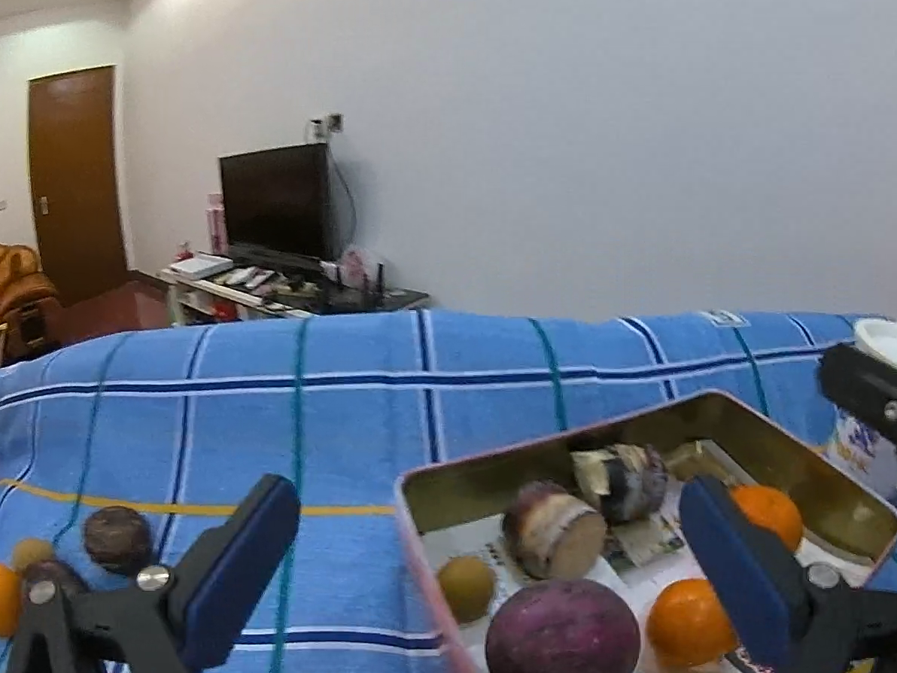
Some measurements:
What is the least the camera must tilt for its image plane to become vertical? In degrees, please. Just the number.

24

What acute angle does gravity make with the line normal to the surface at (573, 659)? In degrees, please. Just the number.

32

